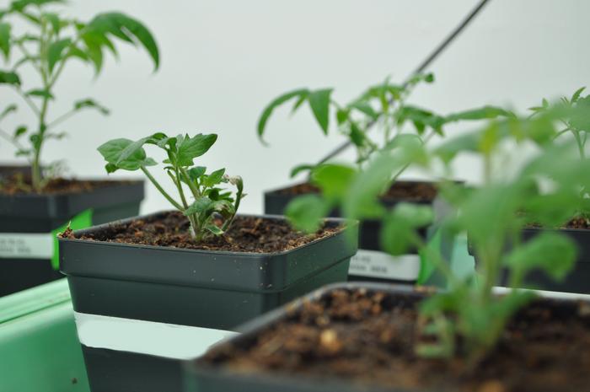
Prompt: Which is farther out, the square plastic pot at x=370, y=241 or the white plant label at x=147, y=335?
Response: the square plastic pot

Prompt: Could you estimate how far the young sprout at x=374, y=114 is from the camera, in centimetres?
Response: 50.7 centimetres

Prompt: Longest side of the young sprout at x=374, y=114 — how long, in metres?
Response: 0.136 metres

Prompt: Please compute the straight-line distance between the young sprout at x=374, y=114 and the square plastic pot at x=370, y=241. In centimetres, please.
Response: 6.5 centimetres

